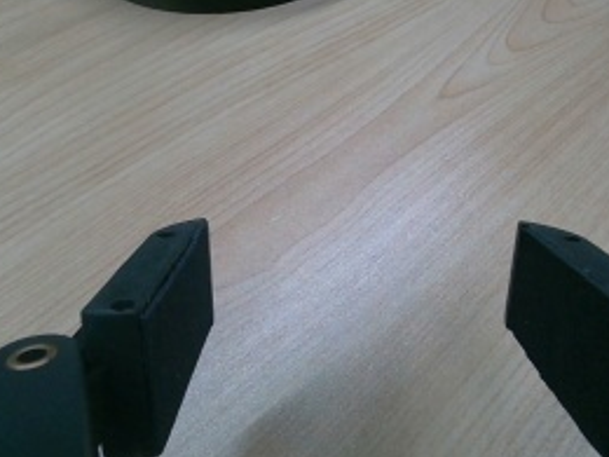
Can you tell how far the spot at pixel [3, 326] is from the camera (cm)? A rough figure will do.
Approx. 14 cm.
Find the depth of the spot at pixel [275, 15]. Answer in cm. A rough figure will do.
Approx. 24 cm.
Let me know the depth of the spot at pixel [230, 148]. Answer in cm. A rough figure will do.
Approx. 18 cm.
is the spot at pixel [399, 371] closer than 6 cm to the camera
Nope.
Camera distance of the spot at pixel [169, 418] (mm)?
Approx. 78 mm.
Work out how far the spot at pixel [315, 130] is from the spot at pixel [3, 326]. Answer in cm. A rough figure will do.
Approx. 12 cm.
